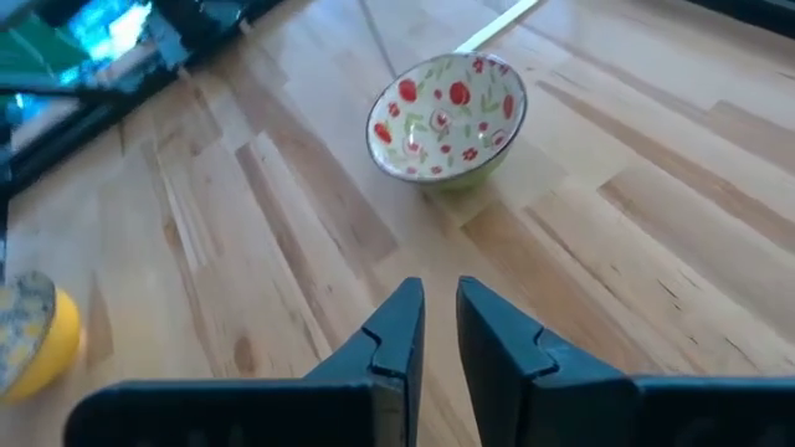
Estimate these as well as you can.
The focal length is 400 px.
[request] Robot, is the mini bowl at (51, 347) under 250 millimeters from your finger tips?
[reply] no
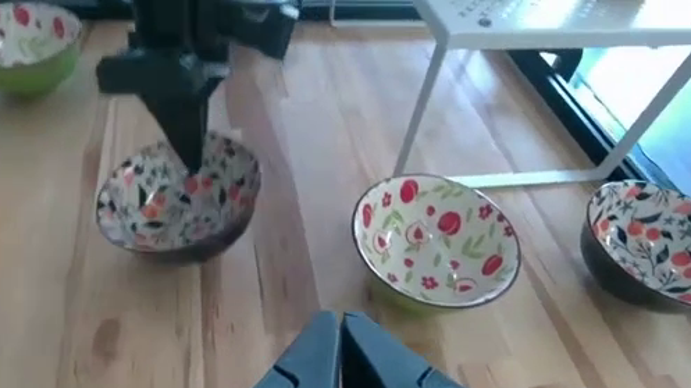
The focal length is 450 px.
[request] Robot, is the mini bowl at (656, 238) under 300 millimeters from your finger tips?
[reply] no
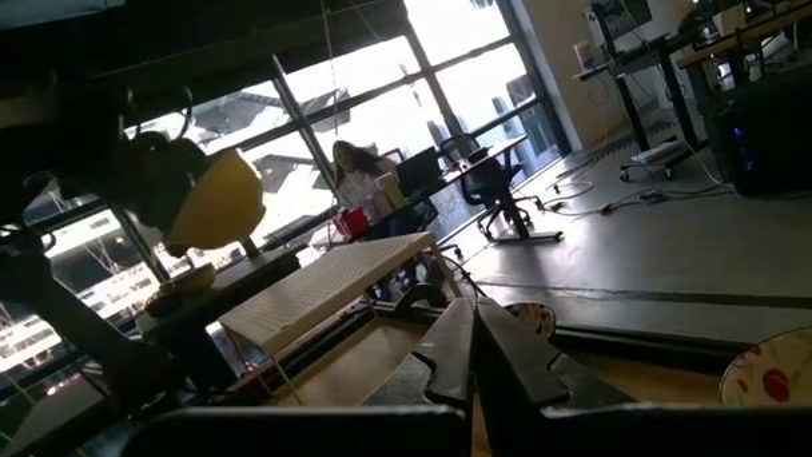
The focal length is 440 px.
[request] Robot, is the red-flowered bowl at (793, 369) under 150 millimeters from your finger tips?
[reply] no
